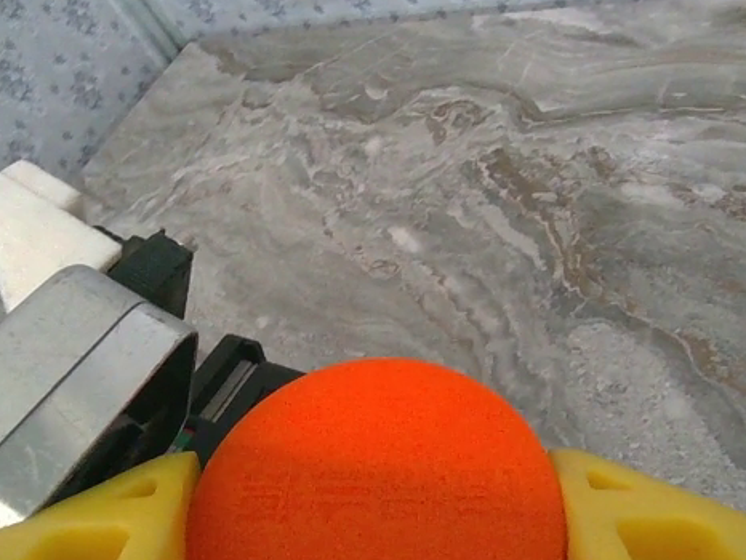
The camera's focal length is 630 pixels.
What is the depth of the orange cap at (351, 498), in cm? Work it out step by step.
Actual size ≈ 4.6 cm
Edge pixels: (192, 498), (561, 498)
Size in pixels = 561 − 192 = 369 px
Depth = focal length × actual size / size in pixels = 630 × 4.6 / 369 = 7.9 cm
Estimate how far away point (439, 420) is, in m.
0.086
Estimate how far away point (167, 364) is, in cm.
9.0
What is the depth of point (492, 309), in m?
0.369
